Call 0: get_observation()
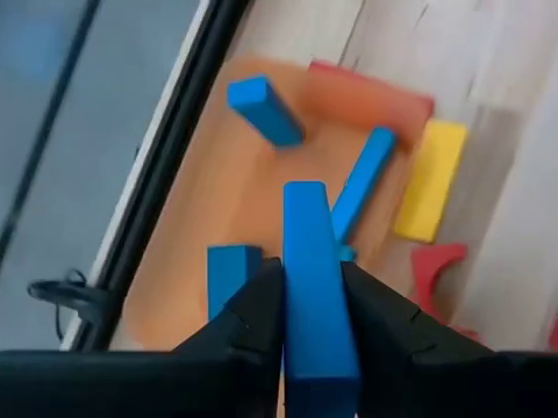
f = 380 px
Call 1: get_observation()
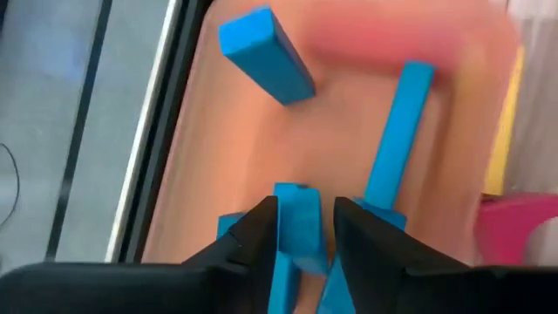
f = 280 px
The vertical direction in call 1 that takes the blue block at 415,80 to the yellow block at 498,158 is down.
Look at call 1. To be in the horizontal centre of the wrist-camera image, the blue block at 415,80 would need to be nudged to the left.
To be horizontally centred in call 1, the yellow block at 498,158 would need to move left.
